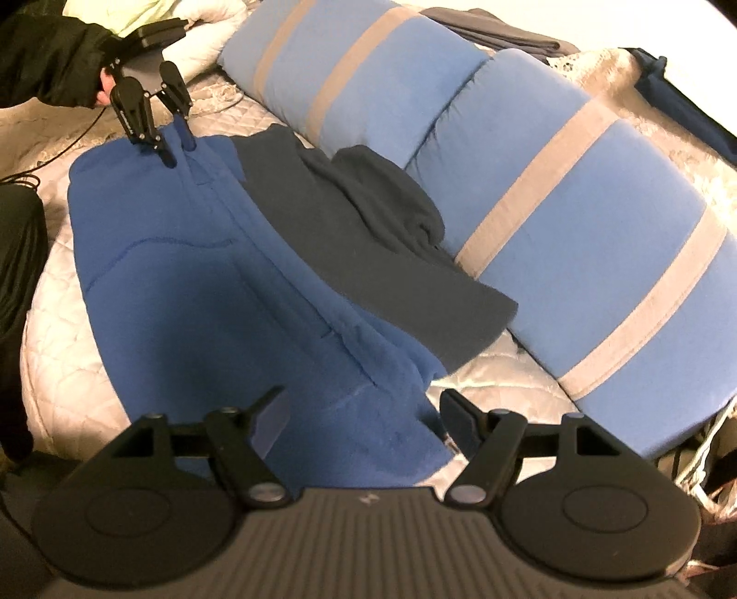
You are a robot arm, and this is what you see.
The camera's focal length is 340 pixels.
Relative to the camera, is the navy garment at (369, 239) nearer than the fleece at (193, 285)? no
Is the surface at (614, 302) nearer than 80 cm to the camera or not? yes
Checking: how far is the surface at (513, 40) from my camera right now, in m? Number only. 0.416
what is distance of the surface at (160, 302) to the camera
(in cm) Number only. 23.9
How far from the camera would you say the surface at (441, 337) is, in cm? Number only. 34.4
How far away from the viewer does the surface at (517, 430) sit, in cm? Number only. 8.2
